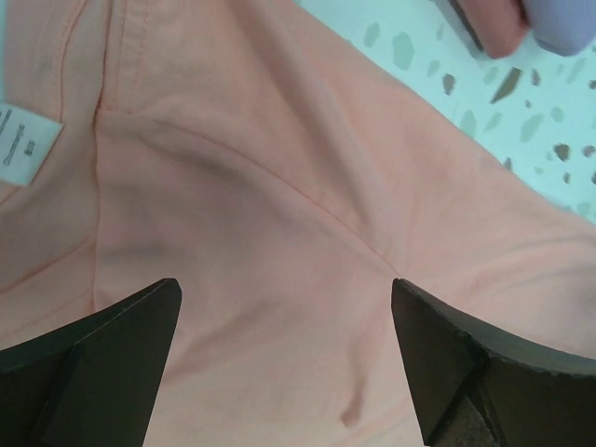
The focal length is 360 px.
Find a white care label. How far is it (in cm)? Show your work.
Pixel: (28, 134)
Edges: (7, 181), (31, 113)
Size in pixels = sqrt((31 - 7)**2 + (181 - 113)**2) = 72 px
Real size ~ 2.5 cm
Distance = focal length * real size / size in pixels = 360 * 2.5 / 72 = 12.5 cm
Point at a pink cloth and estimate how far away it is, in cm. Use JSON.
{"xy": [237, 157], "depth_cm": 17.3}
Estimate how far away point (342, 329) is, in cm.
23.4
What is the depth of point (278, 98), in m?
0.17
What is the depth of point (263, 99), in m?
0.17
